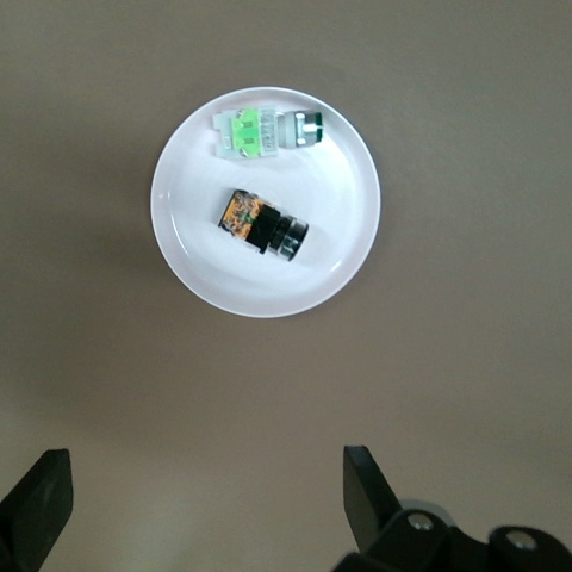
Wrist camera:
What depth would a depth sensor at the camera report for the pink plate? (Unit: cm)
=> 38.8 centimetres, roughly.
Tell me how wide the pink plate is. (Unit: cm)
=> My estimate is 18.6 centimetres.
